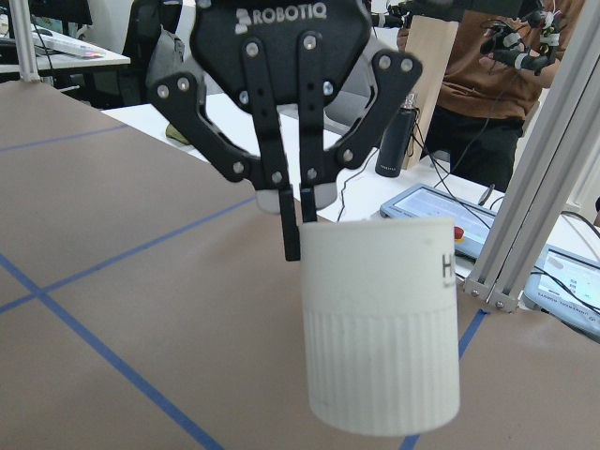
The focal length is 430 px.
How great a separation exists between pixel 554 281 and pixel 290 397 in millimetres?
602

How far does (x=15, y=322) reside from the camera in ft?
1.44

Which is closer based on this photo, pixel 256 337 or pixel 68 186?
pixel 256 337

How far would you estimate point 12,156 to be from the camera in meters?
0.76

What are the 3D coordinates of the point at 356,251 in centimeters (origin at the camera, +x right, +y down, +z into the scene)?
(2.3, 1.2, 18.3)

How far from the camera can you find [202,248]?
597mm

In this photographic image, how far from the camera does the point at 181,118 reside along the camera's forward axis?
198 mm

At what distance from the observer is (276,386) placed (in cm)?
41.6

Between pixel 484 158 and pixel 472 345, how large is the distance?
3.714ft

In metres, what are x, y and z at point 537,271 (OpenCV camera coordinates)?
(0.439, 0.089, 0.804)

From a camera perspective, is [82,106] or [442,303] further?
[82,106]

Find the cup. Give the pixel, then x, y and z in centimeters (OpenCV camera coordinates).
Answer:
[379, 329], at (3.3, 4.5, 18.3)

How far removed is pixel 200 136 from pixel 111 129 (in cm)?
83.0

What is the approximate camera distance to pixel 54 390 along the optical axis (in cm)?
37.9

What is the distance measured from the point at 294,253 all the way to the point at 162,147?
29.28 inches

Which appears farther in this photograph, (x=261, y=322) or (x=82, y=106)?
(x=82, y=106)

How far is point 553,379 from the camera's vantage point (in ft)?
1.56

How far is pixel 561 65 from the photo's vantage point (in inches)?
17.26
